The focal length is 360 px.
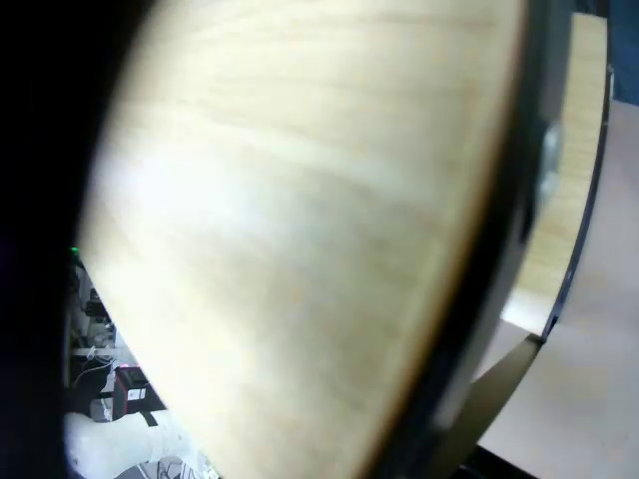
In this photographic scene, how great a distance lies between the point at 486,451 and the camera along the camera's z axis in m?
0.296

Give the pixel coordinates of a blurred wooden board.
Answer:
(300, 230)

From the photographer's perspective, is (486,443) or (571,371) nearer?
(571,371)

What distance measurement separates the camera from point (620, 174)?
0.714 ft

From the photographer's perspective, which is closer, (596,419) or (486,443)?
(596,419)

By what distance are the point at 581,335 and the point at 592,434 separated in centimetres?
10.0

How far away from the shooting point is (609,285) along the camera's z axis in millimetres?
228

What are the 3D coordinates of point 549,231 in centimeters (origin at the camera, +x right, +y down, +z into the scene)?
(20.2, -1.6, 26.4)

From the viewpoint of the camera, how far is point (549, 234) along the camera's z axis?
10.39 inches

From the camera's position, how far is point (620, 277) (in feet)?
0.727

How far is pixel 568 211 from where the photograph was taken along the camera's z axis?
0.824 ft

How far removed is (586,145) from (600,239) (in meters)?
0.080

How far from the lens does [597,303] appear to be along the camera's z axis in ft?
0.772

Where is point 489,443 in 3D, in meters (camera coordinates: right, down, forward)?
(0.177, 0.194, 0.296)

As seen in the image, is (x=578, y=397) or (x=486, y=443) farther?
(x=486, y=443)

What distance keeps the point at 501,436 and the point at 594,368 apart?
0.114 metres

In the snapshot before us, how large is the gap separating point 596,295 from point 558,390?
91mm

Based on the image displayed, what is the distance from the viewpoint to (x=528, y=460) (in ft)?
0.872
